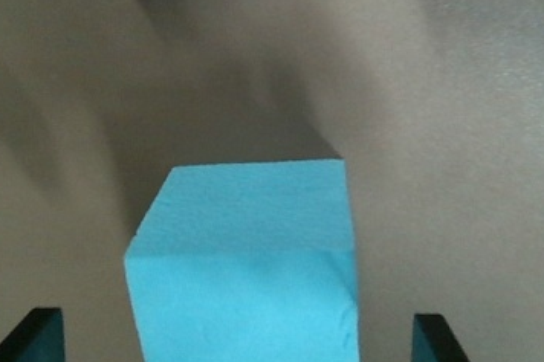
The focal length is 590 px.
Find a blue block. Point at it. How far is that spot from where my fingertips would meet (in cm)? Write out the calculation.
Where the fingertips would meet: at (239, 343), depth ≈ 16.4 cm
Blue block: at (239, 257), depth ≈ 14.3 cm
Forward = object depth − fingertip depth = 14.3 − 16.4 = -2.1 cm
Right of the fingertips ≈ 0.1 cm
Down from the fingertips ≈ -2.9 cm
Straight-line distance = √(forward² + right² + down²) = √((-2.1)² + 0.1² + (-2.9)²) = 3.6 cm
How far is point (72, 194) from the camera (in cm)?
20.8
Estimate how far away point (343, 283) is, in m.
0.142
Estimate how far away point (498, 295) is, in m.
0.211
